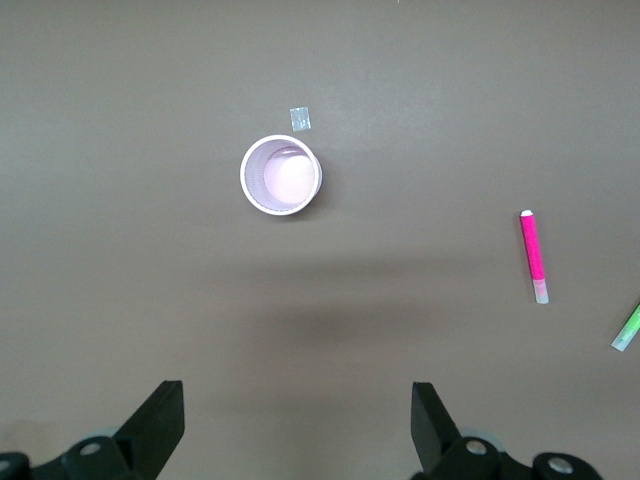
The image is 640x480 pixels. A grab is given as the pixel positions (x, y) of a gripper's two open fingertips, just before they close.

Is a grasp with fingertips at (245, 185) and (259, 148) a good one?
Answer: No

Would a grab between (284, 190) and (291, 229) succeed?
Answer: Yes

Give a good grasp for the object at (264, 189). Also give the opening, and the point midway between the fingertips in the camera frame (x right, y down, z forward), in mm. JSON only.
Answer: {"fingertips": [[232, 167], [272, 167]], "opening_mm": 48, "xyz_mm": [-85, -93, 467]}

